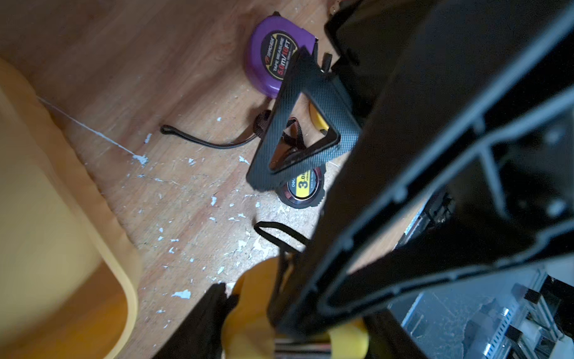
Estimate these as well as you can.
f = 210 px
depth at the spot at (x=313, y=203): 9.5 inches
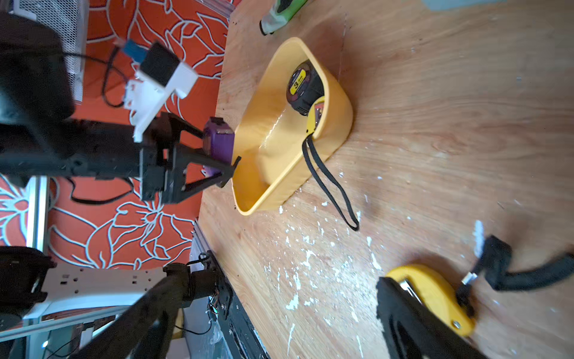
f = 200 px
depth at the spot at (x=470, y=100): 6.5 inches
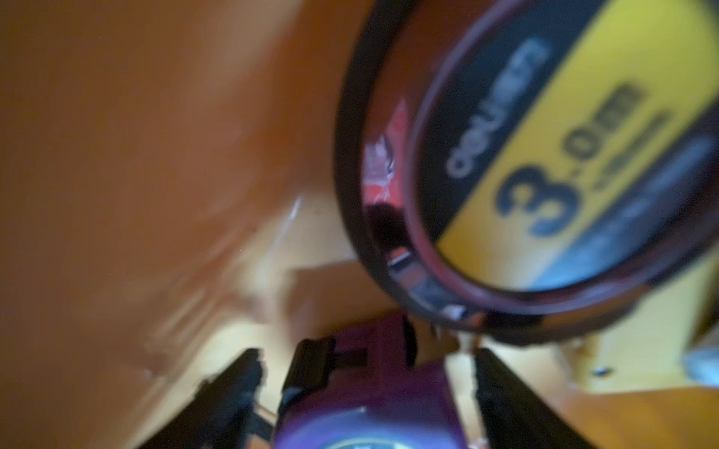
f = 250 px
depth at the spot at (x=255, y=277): 3.8 inches
